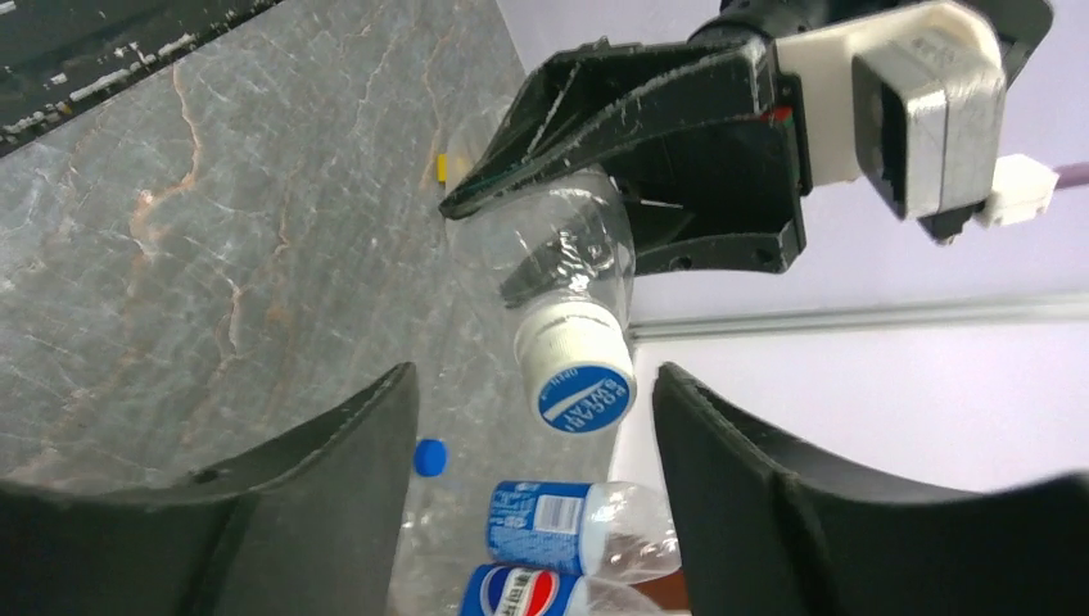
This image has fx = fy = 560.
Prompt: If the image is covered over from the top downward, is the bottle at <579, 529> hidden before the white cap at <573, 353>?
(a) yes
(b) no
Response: b

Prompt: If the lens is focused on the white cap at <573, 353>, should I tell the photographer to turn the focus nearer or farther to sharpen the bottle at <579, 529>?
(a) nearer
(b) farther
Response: b

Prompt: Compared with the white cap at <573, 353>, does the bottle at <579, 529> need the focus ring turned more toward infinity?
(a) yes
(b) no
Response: a

